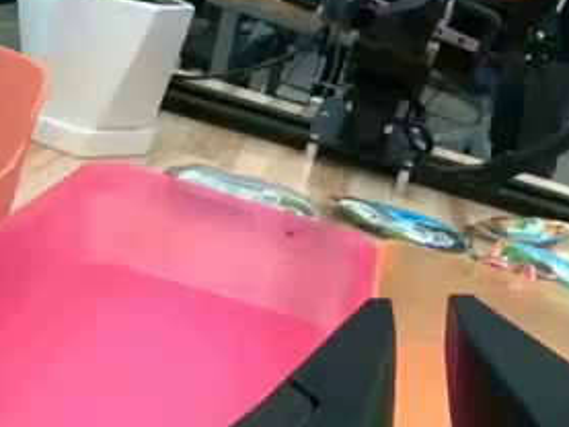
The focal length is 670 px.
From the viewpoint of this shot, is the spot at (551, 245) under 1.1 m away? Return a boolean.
True
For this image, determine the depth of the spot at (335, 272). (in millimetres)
449 mm
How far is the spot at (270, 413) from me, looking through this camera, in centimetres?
6.8 cm
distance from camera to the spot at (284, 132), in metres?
0.831 m
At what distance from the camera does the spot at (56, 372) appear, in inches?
14.3 in
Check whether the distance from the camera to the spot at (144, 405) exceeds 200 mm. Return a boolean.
True
